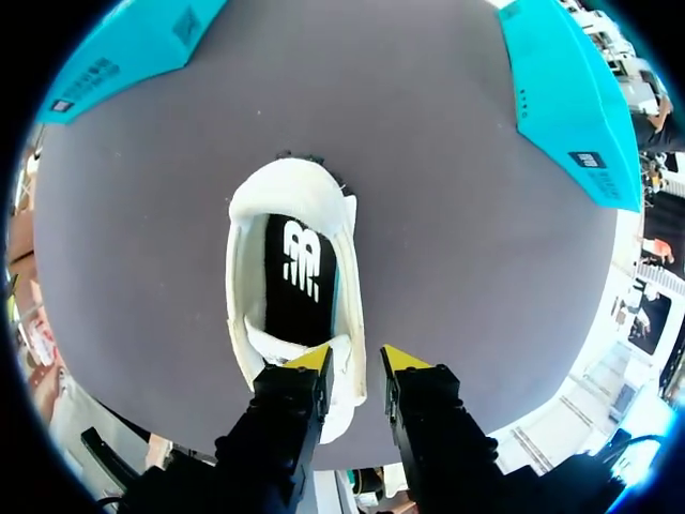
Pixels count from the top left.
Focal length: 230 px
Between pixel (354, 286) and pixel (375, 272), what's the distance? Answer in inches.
3.7 inches
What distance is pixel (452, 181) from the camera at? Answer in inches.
8.1 inches
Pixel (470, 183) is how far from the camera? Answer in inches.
8.3 inches
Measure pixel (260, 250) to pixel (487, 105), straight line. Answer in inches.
11.5 inches
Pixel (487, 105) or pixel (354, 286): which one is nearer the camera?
pixel (354, 286)
